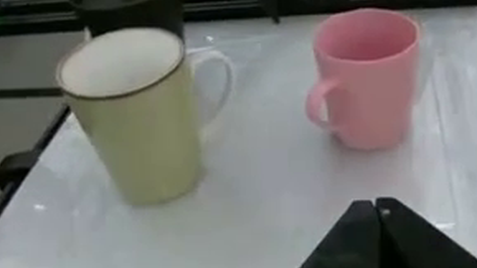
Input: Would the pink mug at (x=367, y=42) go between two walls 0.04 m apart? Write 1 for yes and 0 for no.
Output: 0
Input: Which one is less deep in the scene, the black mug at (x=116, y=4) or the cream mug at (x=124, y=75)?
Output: The cream mug.
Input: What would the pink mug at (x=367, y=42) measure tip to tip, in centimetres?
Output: Roughly 12.1 cm.
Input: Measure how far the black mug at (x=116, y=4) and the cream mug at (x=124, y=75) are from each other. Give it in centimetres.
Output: Roughly 18.8 cm.
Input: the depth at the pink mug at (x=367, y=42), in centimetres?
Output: Roughly 46.8 cm.
